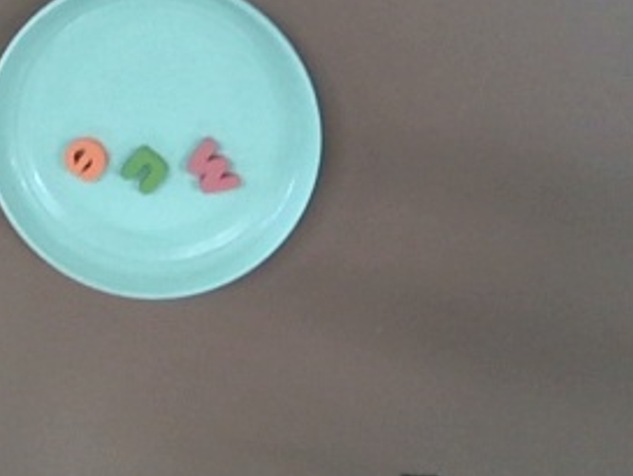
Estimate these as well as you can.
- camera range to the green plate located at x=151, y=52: 51.6 cm
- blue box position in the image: not in frame
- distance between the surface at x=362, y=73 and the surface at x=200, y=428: 26.5 cm
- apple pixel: apple not visible
